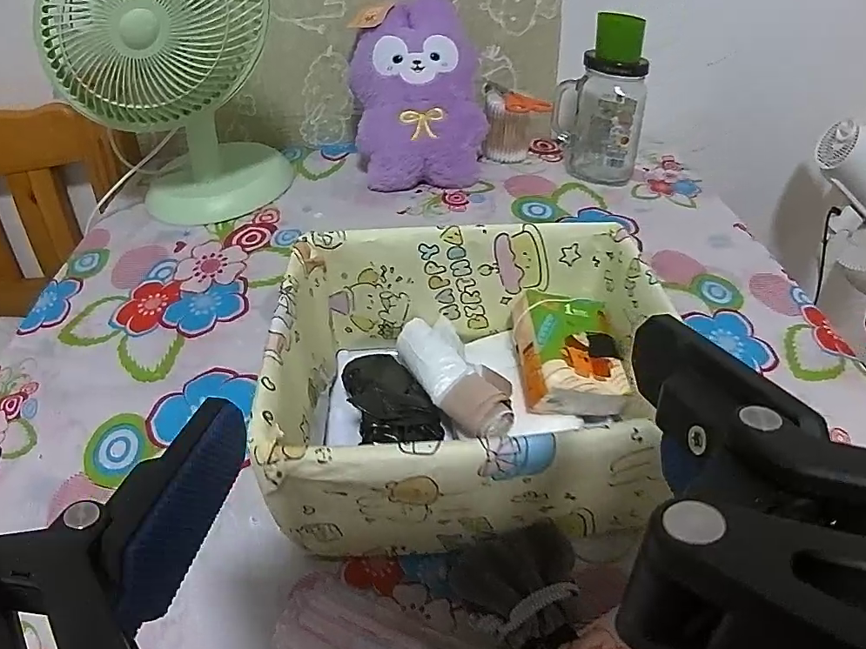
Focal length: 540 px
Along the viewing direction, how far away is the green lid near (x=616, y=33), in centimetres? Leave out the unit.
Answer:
49.6
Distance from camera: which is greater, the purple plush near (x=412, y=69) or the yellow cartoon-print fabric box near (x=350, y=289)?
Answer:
purple plush
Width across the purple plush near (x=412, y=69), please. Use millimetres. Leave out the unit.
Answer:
126
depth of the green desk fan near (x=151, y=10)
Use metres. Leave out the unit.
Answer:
0.341
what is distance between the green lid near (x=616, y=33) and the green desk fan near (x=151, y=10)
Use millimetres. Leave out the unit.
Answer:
434
